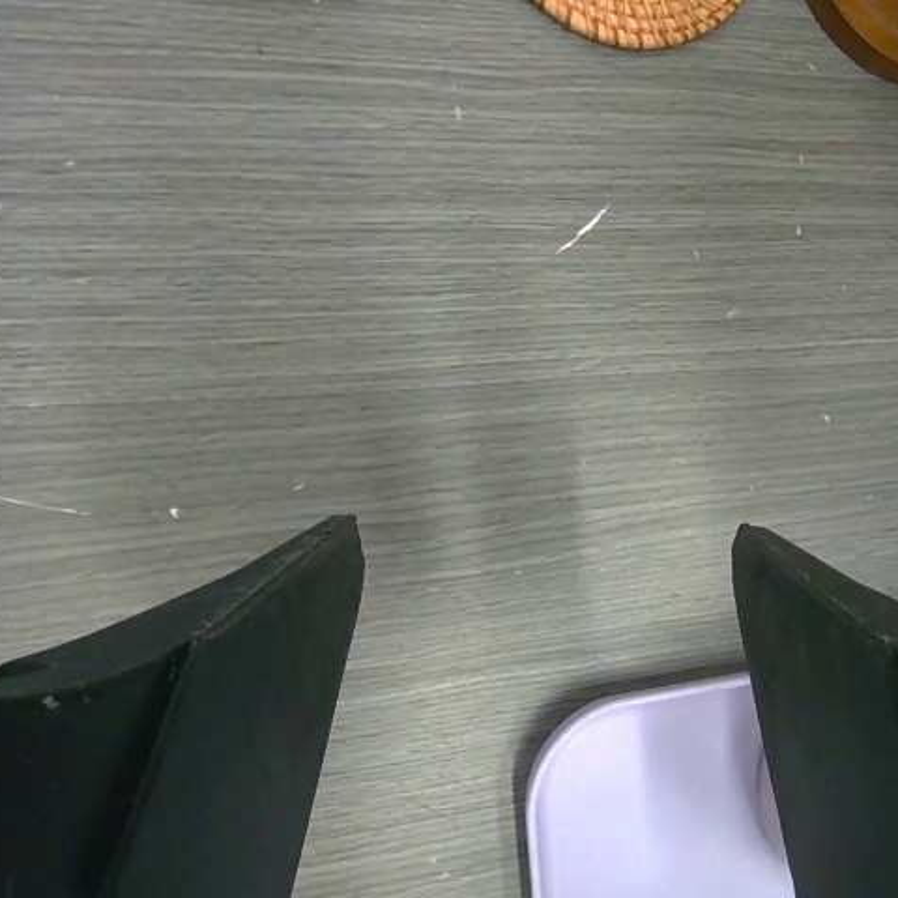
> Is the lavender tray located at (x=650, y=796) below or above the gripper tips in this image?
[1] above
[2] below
2
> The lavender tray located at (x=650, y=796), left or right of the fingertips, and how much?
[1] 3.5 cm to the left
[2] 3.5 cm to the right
2
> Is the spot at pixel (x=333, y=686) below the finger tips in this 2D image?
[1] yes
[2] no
1
